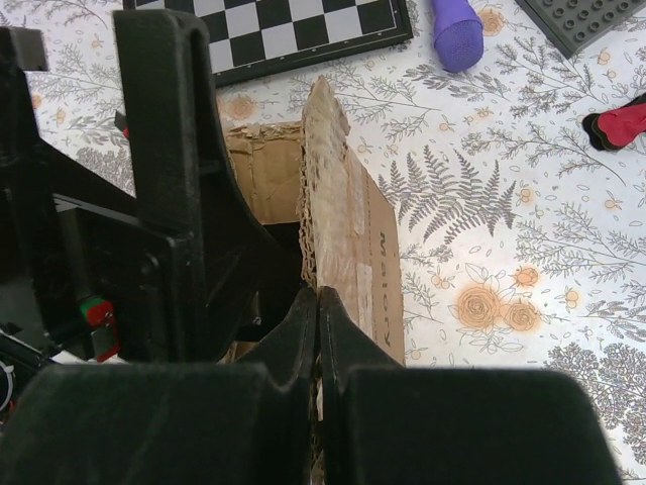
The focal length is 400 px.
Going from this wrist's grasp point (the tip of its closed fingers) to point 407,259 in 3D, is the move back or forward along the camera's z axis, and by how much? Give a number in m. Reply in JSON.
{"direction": "forward", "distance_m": 0.256}

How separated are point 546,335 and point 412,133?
0.241 metres

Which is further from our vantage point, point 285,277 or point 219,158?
point 285,277

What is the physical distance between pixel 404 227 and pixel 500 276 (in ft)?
0.345

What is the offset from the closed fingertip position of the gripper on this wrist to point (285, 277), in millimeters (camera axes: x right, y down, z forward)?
(-17, -4, 45)

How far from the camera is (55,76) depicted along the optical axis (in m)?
0.493

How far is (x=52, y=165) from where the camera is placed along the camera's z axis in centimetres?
17.5

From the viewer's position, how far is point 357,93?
431 millimetres

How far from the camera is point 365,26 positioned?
41.6 centimetres

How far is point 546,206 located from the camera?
1.282 ft

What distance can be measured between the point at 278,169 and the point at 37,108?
459mm

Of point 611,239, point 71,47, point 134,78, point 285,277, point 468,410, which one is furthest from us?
point 71,47

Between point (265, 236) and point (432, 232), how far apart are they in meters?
0.272

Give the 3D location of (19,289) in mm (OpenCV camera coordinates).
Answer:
(-82, 12, 106)

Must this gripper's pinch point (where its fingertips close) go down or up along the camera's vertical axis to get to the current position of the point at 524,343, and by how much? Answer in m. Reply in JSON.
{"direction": "down", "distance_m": 0.074}

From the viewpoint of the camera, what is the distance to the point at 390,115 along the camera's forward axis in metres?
0.423

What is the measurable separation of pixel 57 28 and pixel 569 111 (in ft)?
2.014

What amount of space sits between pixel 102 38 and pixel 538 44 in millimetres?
508

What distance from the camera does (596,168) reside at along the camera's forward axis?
0.388m

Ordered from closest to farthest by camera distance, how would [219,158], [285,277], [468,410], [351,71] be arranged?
1. [468,410]
2. [219,158]
3. [285,277]
4. [351,71]

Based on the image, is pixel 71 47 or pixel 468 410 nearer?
pixel 468 410

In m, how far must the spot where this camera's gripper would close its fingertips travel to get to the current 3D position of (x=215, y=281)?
0.039

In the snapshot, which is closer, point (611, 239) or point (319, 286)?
point (319, 286)

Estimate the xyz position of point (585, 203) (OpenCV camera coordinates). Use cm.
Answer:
(25.8, -4.3, 38.6)

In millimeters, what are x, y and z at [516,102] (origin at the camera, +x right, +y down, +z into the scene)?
(199, -149, 406)

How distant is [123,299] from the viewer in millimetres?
117

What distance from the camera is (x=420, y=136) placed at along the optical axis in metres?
0.416
